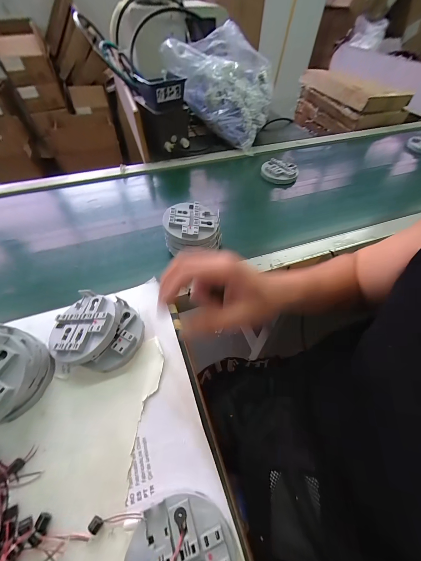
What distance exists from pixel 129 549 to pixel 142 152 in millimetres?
775

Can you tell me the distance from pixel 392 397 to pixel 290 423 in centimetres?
15.0

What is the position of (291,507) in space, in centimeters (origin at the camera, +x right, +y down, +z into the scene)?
(11.2, 31.6, 31.4)

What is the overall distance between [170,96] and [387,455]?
2.803 feet

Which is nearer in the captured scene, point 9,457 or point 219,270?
point 219,270

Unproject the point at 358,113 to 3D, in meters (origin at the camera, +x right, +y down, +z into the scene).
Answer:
(0.564, -0.637, 0.865)

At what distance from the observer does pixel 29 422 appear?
27.8 centimetres

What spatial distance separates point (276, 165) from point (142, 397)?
2.159 ft

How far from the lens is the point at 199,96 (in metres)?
0.696

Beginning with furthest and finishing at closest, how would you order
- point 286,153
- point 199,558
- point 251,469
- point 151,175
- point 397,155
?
point 397,155 → point 286,153 → point 151,175 → point 251,469 → point 199,558

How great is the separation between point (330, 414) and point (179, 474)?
0.759ft

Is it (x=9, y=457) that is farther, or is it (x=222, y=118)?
(x=222, y=118)

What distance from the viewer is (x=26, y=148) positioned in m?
1.748

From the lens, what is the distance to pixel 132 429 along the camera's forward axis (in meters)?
0.281

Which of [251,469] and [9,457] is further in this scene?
[251,469]

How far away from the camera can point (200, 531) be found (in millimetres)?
216

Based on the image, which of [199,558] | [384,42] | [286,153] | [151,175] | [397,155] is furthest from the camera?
[384,42]

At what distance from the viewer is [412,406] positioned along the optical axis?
309 mm

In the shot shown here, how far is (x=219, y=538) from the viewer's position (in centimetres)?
21.2

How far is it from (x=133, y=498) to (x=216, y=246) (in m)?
0.388

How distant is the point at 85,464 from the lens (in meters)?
0.262

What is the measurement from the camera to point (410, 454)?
0.283 meters

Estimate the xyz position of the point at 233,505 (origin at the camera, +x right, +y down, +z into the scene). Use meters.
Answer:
(0.024, 0.239, 0.239)
